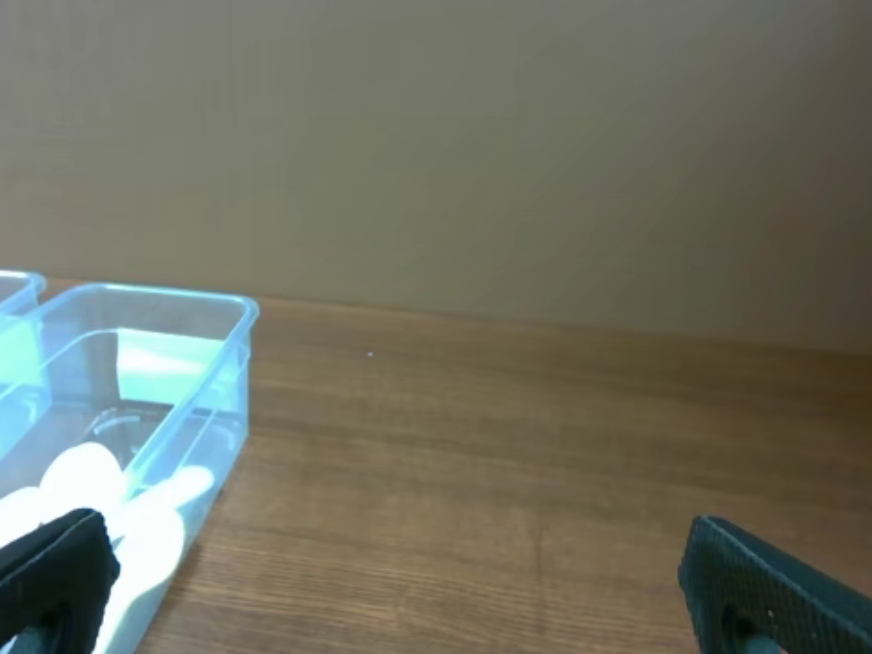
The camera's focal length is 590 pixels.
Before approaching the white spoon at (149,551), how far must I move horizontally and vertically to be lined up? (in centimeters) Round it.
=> 13 cm left and 16 cm down should do it.
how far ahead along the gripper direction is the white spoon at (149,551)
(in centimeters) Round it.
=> Approximately 15 cm.
